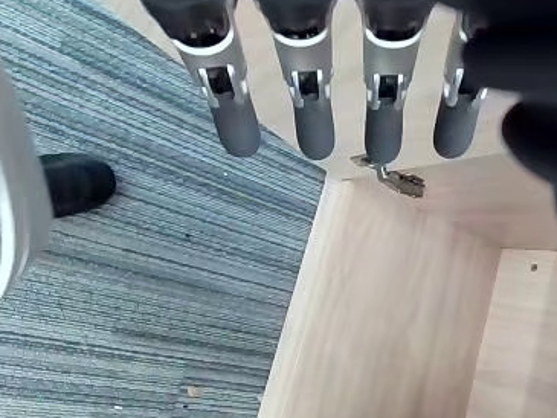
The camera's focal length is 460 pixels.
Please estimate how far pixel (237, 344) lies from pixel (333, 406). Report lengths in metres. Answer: 0.160
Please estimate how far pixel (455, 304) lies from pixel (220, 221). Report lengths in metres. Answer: 0.398
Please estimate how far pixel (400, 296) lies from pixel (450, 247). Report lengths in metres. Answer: 0.125
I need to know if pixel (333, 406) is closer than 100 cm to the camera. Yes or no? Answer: Yes
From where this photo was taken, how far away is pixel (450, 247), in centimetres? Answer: 71.6
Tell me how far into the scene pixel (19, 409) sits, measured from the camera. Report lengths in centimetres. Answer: 55.8
